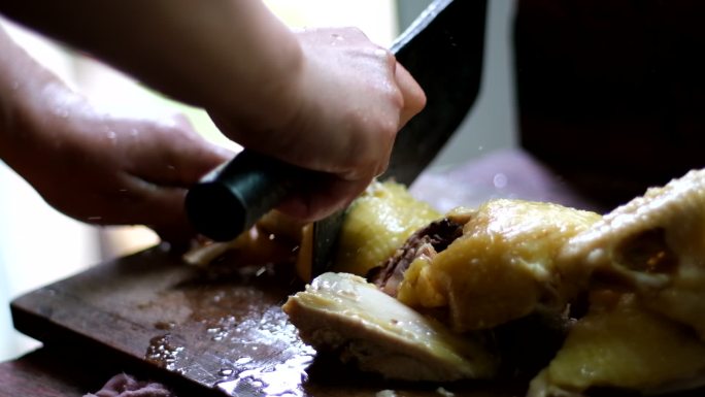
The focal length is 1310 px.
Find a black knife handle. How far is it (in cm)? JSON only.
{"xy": [240, 194], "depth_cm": 62.8}
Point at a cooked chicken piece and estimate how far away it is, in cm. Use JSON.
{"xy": [382, 333], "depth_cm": 68.0}
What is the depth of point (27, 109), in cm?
86.8
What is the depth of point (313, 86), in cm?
65.2
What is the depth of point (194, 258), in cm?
90.0
